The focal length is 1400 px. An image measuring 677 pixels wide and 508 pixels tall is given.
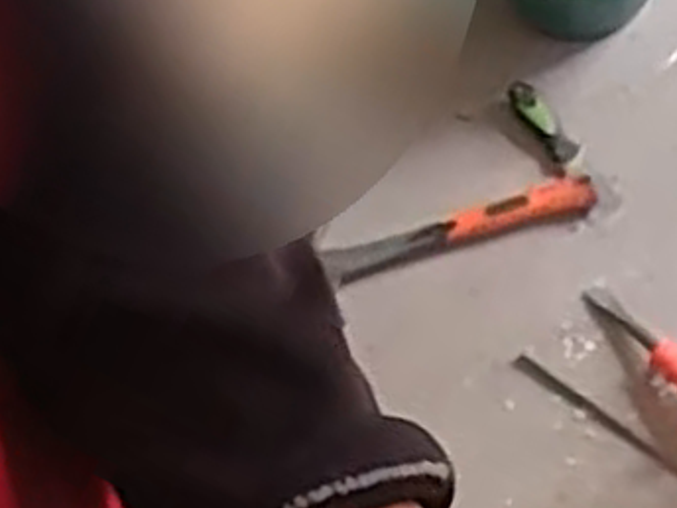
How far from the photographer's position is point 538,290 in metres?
1.45

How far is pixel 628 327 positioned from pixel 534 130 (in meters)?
0.25

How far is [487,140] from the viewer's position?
1.51 metres

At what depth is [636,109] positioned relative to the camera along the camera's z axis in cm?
153.1

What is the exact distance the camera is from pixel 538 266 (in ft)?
4.77

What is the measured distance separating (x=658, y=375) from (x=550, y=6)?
1.287ft

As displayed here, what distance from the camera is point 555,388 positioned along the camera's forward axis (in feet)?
4.60

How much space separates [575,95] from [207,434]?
1.23 m

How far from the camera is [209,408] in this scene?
0.37m

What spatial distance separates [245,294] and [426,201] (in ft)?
3.68

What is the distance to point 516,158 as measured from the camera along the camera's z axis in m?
1.50

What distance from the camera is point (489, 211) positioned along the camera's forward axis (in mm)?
1463

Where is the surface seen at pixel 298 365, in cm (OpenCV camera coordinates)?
(-1.0, 2.9, 37.2)

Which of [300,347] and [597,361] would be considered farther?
[597,361]

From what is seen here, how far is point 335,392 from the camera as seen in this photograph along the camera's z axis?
0.37 meters

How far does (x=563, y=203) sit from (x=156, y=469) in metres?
1.10

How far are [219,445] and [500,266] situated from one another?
1107 millimetres

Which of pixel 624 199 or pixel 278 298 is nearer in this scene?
pixel 278 298

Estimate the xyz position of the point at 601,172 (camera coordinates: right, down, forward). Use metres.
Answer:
(0.283, -0.088, 1.497)

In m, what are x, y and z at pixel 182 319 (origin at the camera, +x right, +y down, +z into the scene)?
(-0.041, 0.017, 0.375)

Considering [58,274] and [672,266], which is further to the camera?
[672,266]
